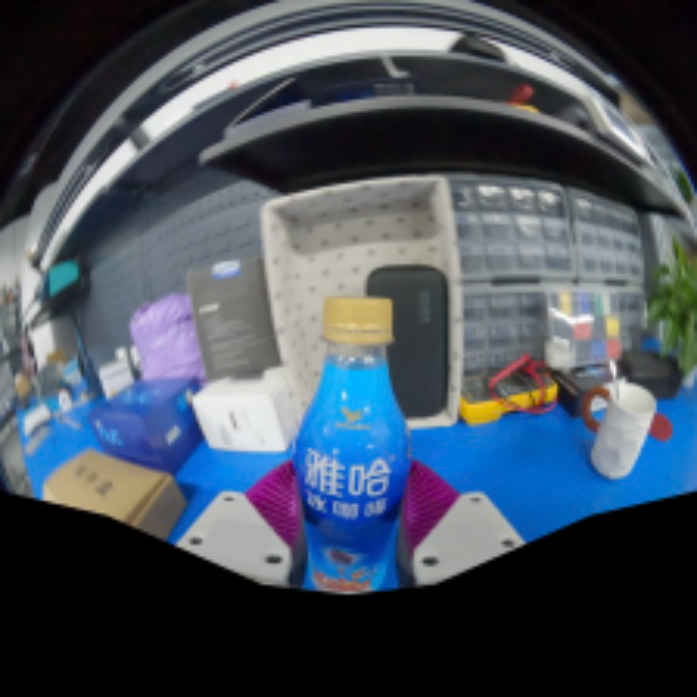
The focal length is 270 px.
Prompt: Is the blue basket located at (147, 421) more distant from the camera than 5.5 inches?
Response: yes

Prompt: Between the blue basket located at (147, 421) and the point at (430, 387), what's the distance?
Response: 16.0 inches

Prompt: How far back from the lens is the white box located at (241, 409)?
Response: 14.2 inches

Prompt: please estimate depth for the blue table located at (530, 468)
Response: 9.8 inches

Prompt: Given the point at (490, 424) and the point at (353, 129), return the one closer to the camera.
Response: the point at (353, 129)

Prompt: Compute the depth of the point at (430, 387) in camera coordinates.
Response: 14.4 inches

